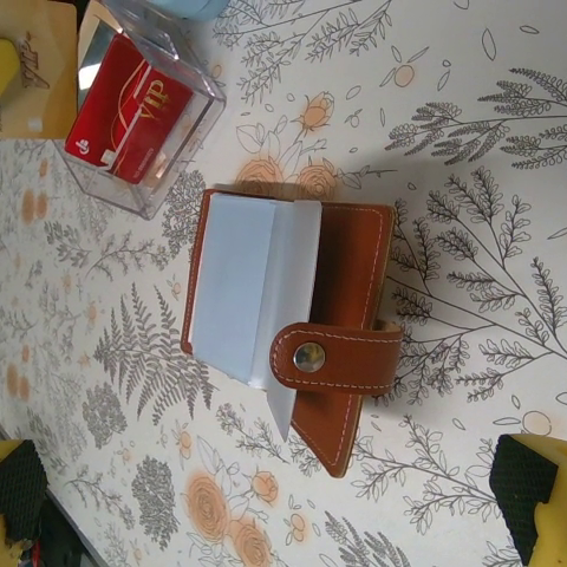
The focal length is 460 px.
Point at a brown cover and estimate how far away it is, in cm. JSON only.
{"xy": [358, 369], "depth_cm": 14.6}
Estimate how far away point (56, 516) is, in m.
0.43
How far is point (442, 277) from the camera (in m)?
0.19
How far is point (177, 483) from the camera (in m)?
0.31
